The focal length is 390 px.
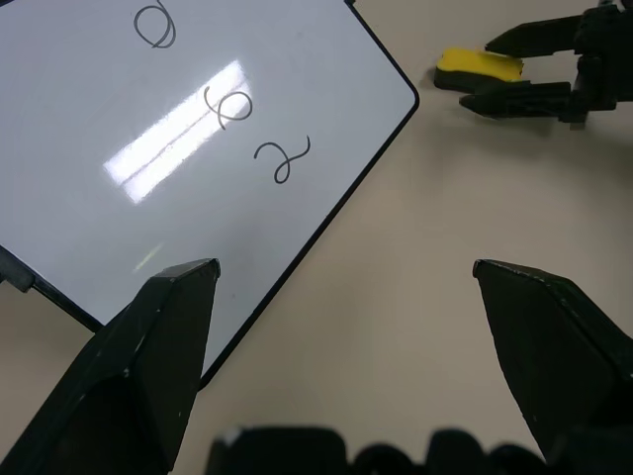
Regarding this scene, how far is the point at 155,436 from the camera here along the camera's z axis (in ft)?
0.213

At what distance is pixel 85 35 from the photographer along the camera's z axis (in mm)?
189

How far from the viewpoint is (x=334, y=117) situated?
10.26 inches

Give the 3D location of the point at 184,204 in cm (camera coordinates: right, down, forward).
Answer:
(-6.8, -1.9, 20.3)

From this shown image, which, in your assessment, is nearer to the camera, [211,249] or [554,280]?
[554,280]

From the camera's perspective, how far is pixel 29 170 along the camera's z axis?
0.171 m

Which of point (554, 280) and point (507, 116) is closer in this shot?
point (554, 280)

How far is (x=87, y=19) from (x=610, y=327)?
240 millimetres

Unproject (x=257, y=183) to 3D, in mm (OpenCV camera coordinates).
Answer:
(-34, -32, 225)

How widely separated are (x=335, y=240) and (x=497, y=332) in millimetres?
198

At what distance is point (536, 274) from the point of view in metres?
0.080

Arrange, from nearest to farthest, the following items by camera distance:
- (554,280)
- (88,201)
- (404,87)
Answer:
1. (554,280)
2. (88,201)
3. (404,87)

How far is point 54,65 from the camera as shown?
0.593 feet

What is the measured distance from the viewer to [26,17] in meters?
0.178

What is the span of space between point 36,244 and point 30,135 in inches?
1.95

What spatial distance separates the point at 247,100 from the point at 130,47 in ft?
0.215

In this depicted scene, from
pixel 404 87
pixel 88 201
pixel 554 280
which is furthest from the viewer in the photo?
pixel 404 87

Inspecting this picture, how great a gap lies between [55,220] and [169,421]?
0.143 m

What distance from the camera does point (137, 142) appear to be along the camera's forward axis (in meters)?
0.195

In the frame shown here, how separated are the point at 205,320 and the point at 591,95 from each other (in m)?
0.303

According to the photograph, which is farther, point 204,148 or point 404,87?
point 404,87

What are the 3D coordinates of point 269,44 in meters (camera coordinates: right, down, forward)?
(-0.029, -0.123, 0.242)

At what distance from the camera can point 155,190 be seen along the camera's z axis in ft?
0.645
